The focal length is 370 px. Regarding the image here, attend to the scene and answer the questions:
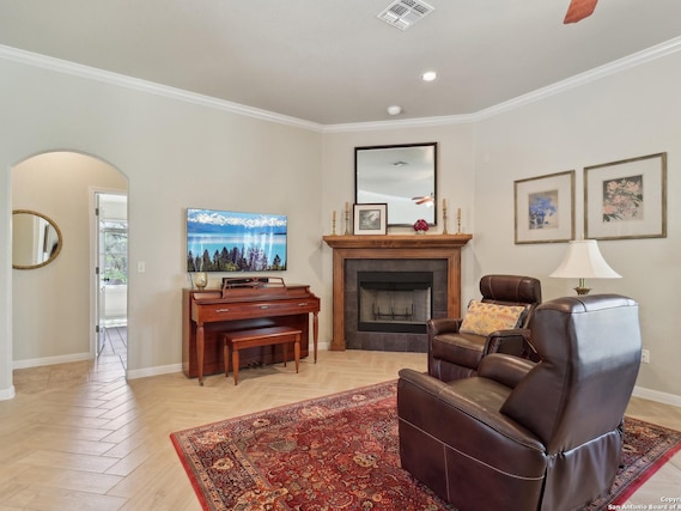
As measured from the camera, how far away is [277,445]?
2.31 metres

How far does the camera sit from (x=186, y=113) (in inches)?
151

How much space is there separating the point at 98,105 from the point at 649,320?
5216mm

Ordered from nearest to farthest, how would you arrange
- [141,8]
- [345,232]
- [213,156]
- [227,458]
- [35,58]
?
[227,458] → [141,8] → [35,58] → [213,156] → [345,232]

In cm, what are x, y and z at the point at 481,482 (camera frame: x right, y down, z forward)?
(57, 92, 153)

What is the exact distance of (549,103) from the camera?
3900mm

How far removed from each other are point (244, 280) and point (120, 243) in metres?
4.04

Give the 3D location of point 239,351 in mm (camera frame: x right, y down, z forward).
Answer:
(-1068, 1014, 3908)

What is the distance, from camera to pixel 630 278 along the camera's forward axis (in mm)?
3342

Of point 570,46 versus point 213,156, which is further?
point 213,156

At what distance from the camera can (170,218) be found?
374 centimetres

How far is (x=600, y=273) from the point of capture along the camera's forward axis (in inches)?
114

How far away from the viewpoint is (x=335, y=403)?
2.99 meters

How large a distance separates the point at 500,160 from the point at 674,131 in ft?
4.98

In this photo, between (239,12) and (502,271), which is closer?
(239,12)

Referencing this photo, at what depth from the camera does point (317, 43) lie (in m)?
3.00

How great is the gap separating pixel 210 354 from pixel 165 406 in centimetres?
84

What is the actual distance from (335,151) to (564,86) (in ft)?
8.37

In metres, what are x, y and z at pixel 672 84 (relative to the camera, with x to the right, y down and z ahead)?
(2.68, -1.39, 3.12)

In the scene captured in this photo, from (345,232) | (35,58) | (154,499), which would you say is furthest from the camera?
(345,232)

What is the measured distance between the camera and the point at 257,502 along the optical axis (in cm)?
177

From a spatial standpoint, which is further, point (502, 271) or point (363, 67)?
point (502, 271)

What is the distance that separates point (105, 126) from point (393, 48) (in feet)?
8.82
